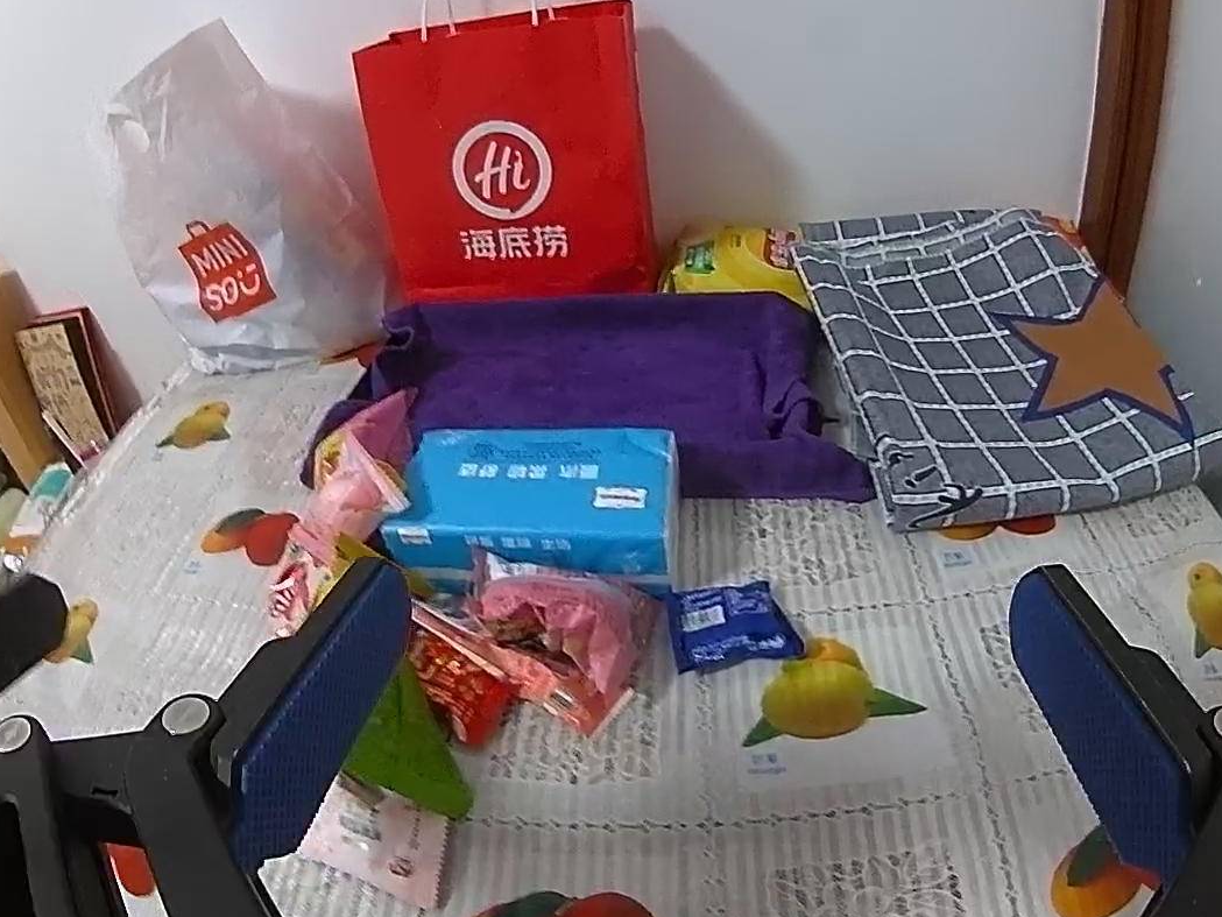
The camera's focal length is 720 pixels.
The distance separating the small dark blue packet @ [733, 625] and the checked grey cloth @ [998, 351] is roughly 0.31 m.
Measured from the camera, the farther of the pink packet @ [567, 619] and the yellow packet @ [730, 263] is the yellow packet.
In real life, the small dark blue packet @ [733, 625] is about 0.06 m long.
Between the checked grey cloth @ [998, 351] and the small dark blue packet @ [733, 625], the one that comes first in depth is the small dark blue packet.
